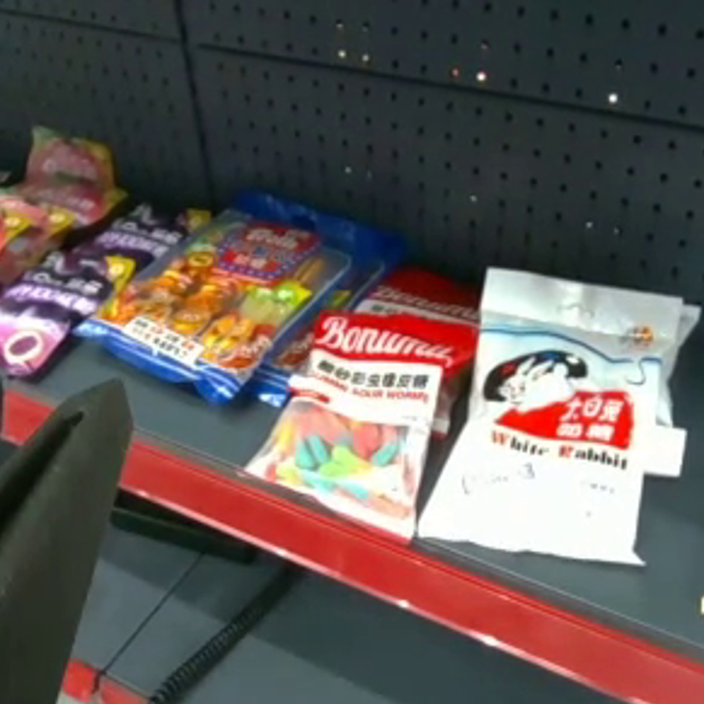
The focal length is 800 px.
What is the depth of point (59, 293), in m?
0.696
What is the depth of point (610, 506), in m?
0.506
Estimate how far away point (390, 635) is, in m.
0.916
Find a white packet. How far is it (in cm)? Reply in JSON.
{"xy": [535, 494], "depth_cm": 51.3}
